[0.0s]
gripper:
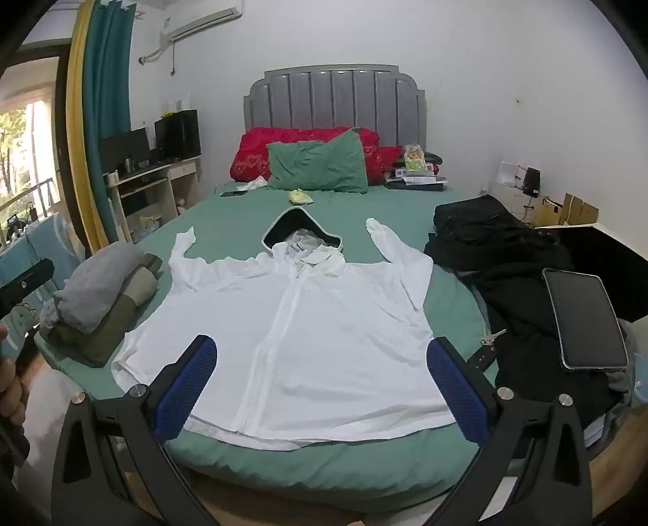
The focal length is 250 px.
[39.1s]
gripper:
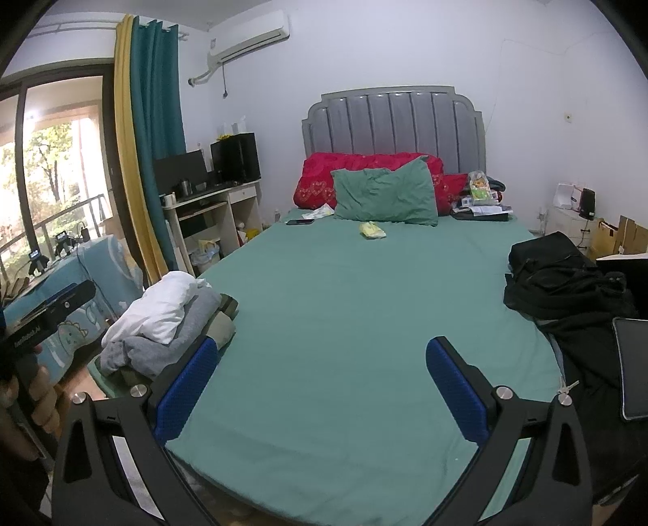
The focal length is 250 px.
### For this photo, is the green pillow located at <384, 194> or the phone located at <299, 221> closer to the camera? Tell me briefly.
Should be the green pillow.

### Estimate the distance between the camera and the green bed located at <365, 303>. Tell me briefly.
64.5 cm or so.

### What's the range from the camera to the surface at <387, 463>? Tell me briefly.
About 26.5 cm.

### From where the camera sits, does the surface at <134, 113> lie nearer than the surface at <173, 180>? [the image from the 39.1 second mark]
yes

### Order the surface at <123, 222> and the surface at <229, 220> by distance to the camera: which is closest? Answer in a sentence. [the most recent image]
Pretty sure it's the surface at <123, 222>.

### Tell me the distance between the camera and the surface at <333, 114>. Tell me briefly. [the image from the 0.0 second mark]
Maybe 169.3 cm.

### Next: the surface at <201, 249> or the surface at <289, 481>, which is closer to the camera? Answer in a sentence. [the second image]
It looks like the surface at <289, 481> is nearer.

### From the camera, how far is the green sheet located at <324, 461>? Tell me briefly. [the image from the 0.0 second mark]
23.9 cm.

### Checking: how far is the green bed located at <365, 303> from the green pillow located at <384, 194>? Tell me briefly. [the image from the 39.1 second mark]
About 80.8 cm, straight-line.

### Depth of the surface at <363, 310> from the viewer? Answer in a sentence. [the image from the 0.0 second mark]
The depth is 49.7 cm.

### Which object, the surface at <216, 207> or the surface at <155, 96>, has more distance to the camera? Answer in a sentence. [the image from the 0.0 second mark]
The farther one is the surface at <155, 96>.

